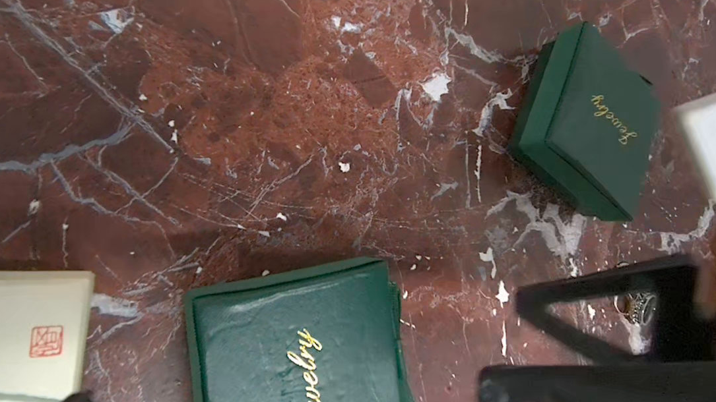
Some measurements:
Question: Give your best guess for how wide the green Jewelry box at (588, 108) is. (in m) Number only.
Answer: 0.088

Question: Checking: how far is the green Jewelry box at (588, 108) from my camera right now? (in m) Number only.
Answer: 0.262

